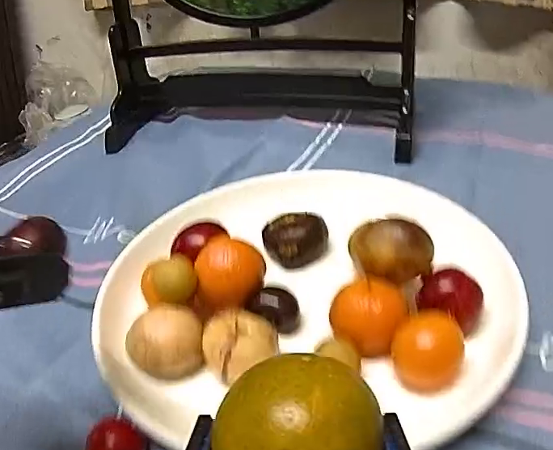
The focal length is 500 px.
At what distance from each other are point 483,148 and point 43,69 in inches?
59.98

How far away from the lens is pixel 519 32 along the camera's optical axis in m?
0.971

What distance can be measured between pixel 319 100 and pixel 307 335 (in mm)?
338

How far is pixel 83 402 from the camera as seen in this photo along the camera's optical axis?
26.0 cm

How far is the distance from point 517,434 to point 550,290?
0.399 ft

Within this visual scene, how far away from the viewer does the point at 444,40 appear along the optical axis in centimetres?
105.6

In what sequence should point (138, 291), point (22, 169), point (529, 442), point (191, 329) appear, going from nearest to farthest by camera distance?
1. point (529, 442)
2. point (191, 329)
3. point (138, 291)
4. point (22, 169)

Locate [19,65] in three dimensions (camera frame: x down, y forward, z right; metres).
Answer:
(-0.578, 1.502, -0.881)

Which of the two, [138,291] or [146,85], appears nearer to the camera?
[138,291]

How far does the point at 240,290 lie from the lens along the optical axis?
0.276 metres

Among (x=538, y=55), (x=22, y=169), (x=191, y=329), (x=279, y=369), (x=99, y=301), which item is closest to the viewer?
(x=279, y=369)

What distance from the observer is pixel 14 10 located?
1.427 metres

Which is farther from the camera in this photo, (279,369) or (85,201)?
(85,201)

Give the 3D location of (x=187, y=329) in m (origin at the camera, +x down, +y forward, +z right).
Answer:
(0.055, 0.259, -0.048)

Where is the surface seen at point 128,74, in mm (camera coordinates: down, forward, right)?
(-197, 598, -187)

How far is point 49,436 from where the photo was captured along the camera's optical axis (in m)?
0.240

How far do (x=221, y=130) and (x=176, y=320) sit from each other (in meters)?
0.344

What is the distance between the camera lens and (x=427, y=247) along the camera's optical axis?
0.261m

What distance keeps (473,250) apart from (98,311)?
239mm

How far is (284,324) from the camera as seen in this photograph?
0.914 ft

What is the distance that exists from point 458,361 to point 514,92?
0.512 m

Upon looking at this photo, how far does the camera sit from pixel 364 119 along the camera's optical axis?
0.584m

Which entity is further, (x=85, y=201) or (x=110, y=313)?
(x=85, y=201)
